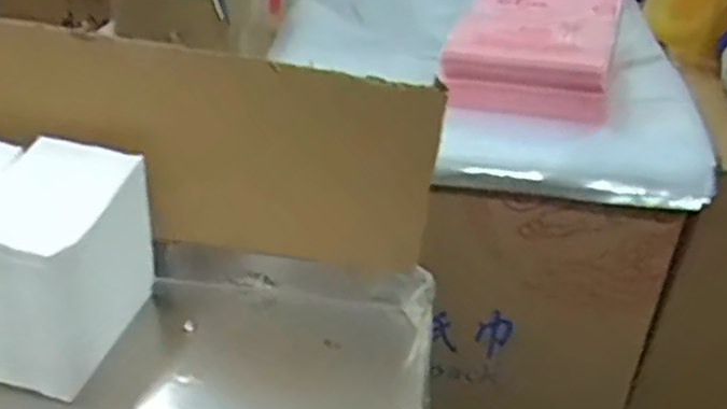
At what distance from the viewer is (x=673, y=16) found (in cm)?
78.8

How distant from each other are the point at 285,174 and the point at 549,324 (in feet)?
0.934

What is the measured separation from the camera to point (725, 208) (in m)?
0.586

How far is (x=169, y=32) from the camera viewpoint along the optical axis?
1.875 feet

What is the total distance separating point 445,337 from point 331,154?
0.809 ft

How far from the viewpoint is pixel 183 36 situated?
1.880ft

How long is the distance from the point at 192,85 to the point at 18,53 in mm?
95

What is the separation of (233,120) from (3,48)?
0.425ft

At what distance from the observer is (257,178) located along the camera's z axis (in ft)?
1.662

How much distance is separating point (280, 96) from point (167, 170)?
3.60 inches

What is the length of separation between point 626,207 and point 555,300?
11.0cm

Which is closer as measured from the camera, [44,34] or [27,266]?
[27,266]

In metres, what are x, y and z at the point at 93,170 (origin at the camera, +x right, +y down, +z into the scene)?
(-0.152, -0.019, 0.456)

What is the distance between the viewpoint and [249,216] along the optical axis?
51.9 centimetres

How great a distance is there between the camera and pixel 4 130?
1.566 ft

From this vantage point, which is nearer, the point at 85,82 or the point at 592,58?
the point at 85,82

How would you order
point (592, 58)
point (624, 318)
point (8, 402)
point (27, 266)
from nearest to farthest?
1. point (27, 266)
2. point (8, 402)
3. point (592, 58)
4. point (624, 318)

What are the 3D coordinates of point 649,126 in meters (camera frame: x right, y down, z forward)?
(0.213, -0.058, 0.588)

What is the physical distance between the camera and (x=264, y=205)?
51.5cm

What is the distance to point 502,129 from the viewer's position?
1.991 ft

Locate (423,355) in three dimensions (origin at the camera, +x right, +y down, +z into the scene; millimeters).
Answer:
(38, 94, 490)

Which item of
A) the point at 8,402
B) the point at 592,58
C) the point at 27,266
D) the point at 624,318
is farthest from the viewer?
the point at 624,318

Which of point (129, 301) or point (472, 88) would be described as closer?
point (129, 301)
